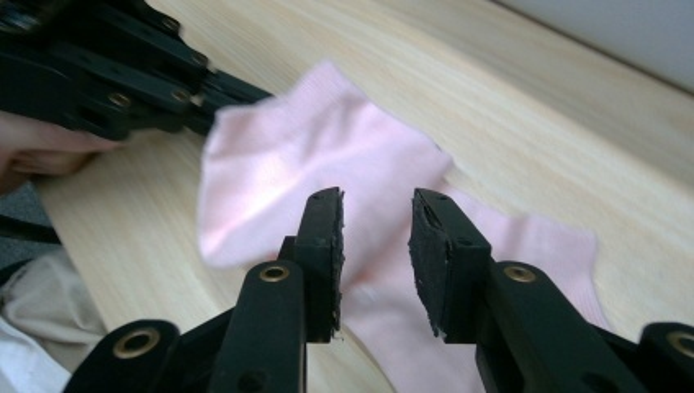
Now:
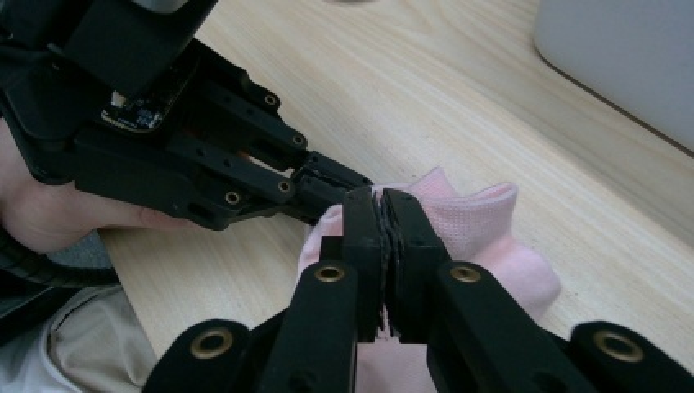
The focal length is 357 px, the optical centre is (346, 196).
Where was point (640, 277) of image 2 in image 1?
[541, 161]
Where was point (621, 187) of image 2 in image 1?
[525, 84]
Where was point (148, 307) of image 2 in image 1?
[79, 244]
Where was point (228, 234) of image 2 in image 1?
[155, 171]
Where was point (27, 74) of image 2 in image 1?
moved
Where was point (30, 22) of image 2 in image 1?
moved
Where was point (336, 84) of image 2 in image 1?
[259, 27]
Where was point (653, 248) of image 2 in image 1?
[554, 134]
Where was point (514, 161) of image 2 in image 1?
[425, 74]
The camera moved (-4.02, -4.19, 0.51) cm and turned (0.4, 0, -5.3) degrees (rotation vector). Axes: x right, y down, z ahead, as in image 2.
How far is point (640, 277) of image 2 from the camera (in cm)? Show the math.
Match in image 1: (541, 161)
Lens distortion: small
Corrected for the turn = (541, 161) rotated by (-0.4, 0, 5.3) degrees = (543, 182)
Parallax in x = 543 - 640 = -97 px
Pixels from centre = 543 - 346 = 197 px
Depth = (focal length · move right - pixels from centre · move ahead) / parallax = (357 · (-4.02) - 197 · 0.51) / (-97) = (-1435.14 - 100.47) / (-97) = -1535.61 / (-97) = 15.8 cm
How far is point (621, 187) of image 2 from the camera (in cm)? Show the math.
Match in image 1: (525, 84)
Lens distortion: small
Corrected for the turn = (525, 84) rotated by (-0.4, 0, 5.3) degrees = (534, 104)
Parallax in x = 534 - 621 = -87 px
Pixels from centre = 534 - 346 = 188 px
Depth = (focal length · move right - pixels from centre · move ahead) / parallax = (357 · (-4.02) - 188 · 0.51) / (-87) = (-1435.14 - 95.88) / (-87) = -1531.02 / (-87) = 17.6 cm
